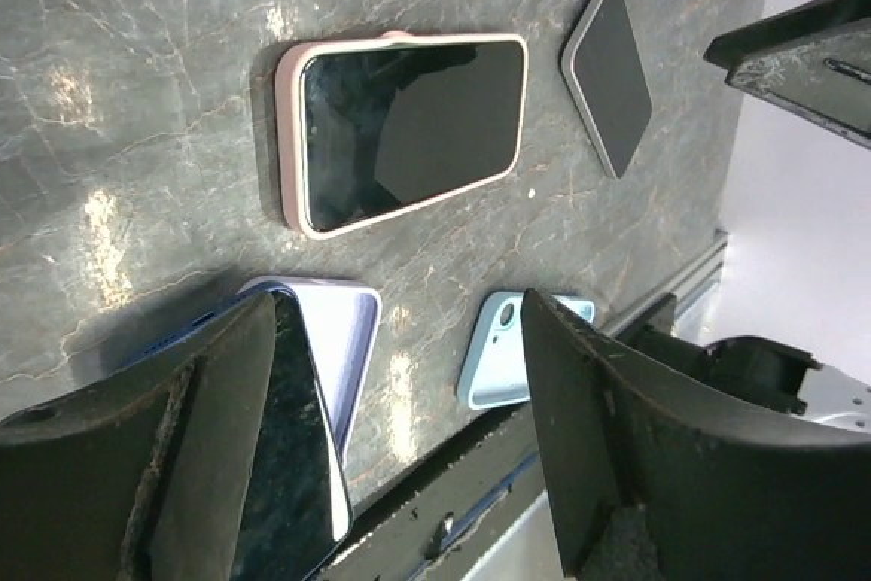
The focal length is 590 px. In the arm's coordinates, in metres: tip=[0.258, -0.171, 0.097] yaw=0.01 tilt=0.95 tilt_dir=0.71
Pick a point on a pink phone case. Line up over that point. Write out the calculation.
Pink phone case: pixel (291, 105)
Where the gripper would land: (214, 223)
Offset right in the picture ≈ 0.027 m
Offset up in the picture ≈ 0.040 m
Picture right, in the arm's axes = (cos(yaw), sin(yaw)) = (cos(0.01), sin(0.01)) = (1.000, 0.010)
Picture up, in the arm's axes = (-sin(yaw), cos(yaw)) = (-0.010, 1.000)
Move = offset right × picture right + offset up × picture up = 0.027 × (1.000, 0.010) + 0.040 × (-0.010, 1.000) = (0.027, 0.040) m
New position = tip + move = (0.258, -0.171) + (0.027, 0.040) = (0.285, -0.131) m
Distance to move = √(0.027² + 0.040²) = 0.048 m
Lined up before the move (within 0.02 m)? 0.048 ≥ 0.02, so no
